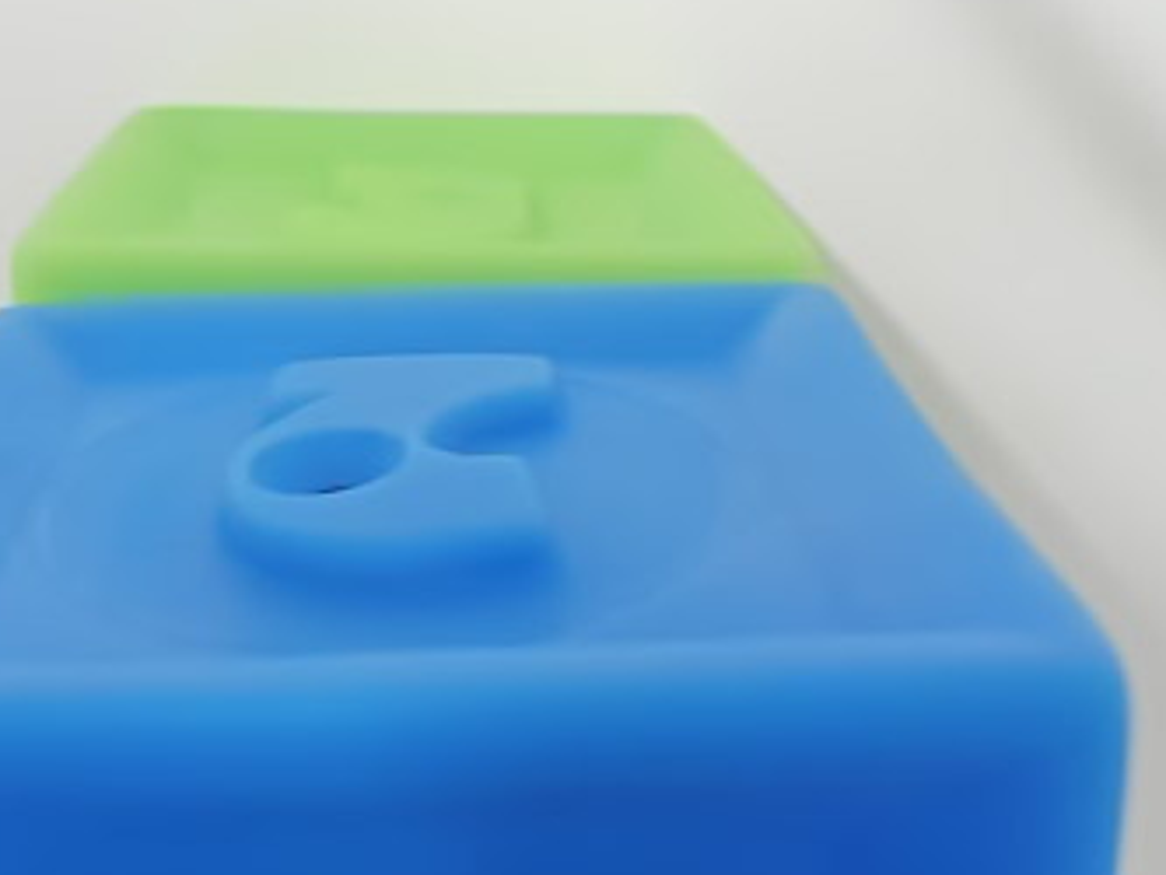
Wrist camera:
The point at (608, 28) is 0.0 cm above the tabletop.
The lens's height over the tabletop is 16.5 cm.
